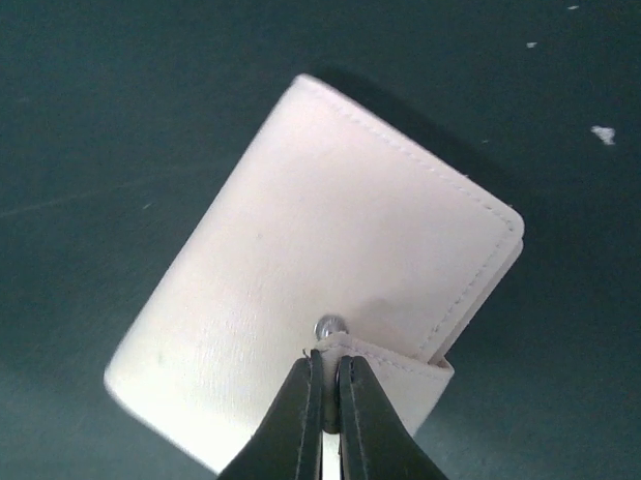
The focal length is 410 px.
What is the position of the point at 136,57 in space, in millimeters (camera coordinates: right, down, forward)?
(-58, -58, 126)

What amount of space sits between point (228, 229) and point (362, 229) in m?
0.036

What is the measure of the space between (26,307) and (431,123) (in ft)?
0.473

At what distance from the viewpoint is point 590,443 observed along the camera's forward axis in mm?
120

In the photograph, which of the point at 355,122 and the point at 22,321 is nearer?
the point at 355,122

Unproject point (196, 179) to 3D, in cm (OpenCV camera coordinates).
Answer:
(-3.9, -1.9, 12.6)

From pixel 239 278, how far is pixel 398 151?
0.177 ft

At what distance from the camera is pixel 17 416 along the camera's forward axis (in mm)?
137

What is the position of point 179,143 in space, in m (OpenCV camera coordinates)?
(-0.044, -0.030, 0.126)

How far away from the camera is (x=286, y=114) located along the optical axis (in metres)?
0.105

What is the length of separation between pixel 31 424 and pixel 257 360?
90 millimetres

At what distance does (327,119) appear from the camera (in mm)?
105

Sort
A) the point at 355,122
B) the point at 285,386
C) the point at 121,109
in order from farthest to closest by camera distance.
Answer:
the point at 121,109 → the point at 355,122 → the point at 285,386

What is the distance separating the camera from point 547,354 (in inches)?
4.71

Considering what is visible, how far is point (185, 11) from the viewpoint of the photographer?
0.124 m

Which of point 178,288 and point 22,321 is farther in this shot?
point 22,321

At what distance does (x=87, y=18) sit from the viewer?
127 mm

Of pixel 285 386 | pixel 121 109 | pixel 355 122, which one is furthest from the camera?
pixel 121 109

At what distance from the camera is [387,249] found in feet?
0.353

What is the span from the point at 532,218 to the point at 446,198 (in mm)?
31

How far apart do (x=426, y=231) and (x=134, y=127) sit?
0.095m

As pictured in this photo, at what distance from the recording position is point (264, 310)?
110 mm

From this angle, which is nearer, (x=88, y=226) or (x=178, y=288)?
(x=178, y=288)
